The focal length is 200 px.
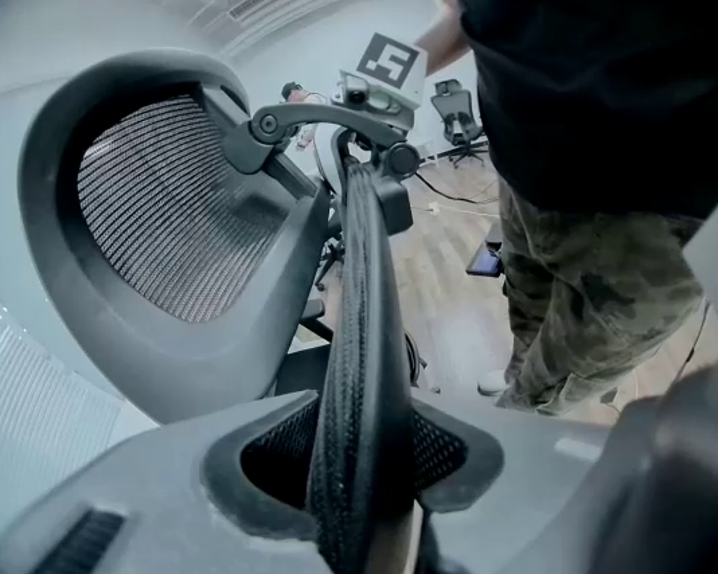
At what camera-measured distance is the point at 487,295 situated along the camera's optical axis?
3.640 ft

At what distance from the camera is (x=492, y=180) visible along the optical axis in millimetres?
1913

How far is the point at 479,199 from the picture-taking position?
1.77 m

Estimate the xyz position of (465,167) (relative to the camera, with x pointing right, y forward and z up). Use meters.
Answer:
(1.427, 2.353, 1.596)

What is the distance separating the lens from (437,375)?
93.5cm

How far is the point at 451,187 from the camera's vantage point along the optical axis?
2.11 meters

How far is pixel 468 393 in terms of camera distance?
829 mm

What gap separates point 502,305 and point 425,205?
141.1 centimetres

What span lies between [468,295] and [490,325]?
0.24 meters

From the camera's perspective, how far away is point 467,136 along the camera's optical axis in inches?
80.47

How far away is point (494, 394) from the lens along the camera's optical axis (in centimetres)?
77.3

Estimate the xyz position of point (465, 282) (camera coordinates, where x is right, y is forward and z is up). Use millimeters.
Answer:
(679, 1224, 29)

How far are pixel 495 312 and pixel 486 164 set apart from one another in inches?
90.93

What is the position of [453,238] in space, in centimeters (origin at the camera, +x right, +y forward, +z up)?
(75.3, 153.5, 38.7)

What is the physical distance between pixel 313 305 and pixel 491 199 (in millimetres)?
1983

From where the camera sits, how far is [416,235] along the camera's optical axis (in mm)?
1746
